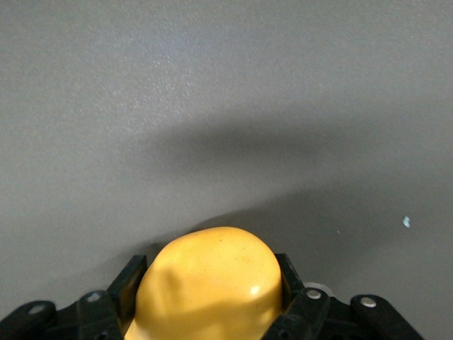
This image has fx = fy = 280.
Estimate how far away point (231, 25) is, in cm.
14.6
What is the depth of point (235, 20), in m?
0.145
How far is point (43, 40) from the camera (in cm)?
14.3
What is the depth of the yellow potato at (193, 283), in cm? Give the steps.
Physical size ~ 6.9 cm
Edges: (140, 283), (282, 283)
Size in the image = 282 - 140 = 142 px
Depth = focal length * physical size / size in the image = 280 * 6.9 / 142 = 13.6 cm
